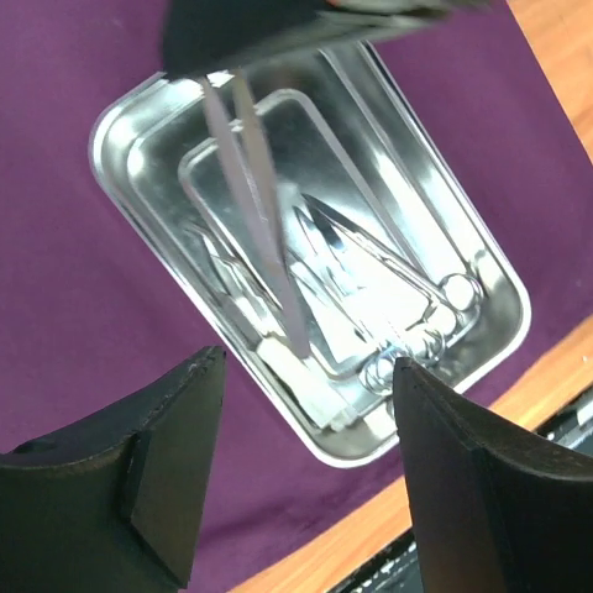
how far left or right do the fingers have to go to be in line with the purple cloth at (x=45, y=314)
[A] right 16 centimetres
[B] left 16 centimetres
[B]
From the tips of the fingers, how far forward along the approach axis is the purple cloth?
[A] 9 centimetres
[B] 19 centimetres
[A]
